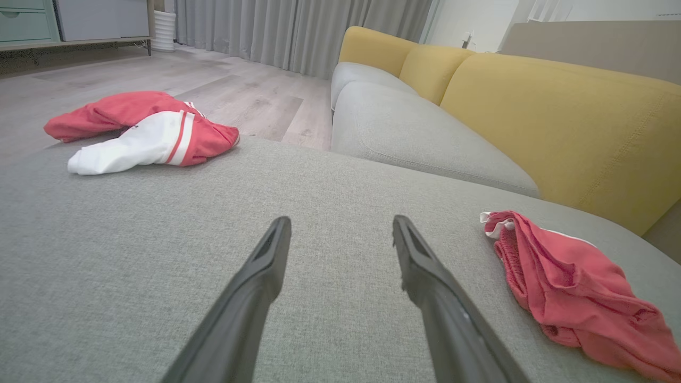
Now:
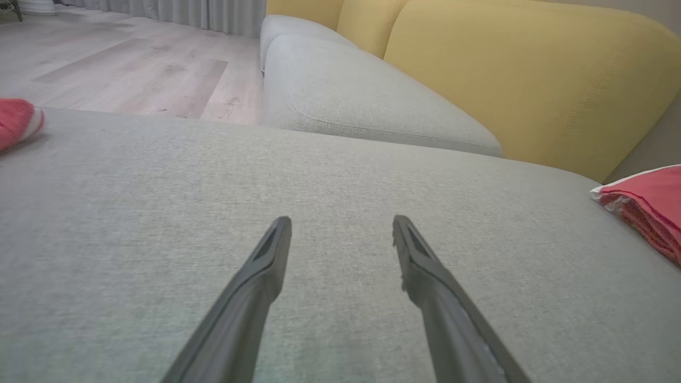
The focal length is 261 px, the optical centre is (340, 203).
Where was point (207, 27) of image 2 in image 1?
[287, 68]
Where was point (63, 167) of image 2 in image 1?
[255, 164]
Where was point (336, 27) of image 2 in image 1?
[399, 75]
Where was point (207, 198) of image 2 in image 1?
[327, 188]
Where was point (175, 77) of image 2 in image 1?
[262, 109]
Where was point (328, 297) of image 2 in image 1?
[389, 238]
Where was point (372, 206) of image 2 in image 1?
[416, 206]
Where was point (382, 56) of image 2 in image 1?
[438, 103]
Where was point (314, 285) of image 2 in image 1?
[382, 233]
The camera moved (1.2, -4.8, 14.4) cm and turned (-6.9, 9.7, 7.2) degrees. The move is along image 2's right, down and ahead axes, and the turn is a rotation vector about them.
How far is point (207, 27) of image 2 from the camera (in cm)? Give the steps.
In image 1: (287, 68)
Lens distortion: small
With the camera's turn undone = (287, 68) rotated by (6.9, -9.7, -7.2) degrees = (211, 28)
Shift in x = 211 - 207 = 4 px, too small to triangulate
Depth ≈ 286.4 cm
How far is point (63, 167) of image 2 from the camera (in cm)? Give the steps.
In image 1: (255, 164)
Lens distortion: too large to triangulate
Depth ≈ 16.6 cm
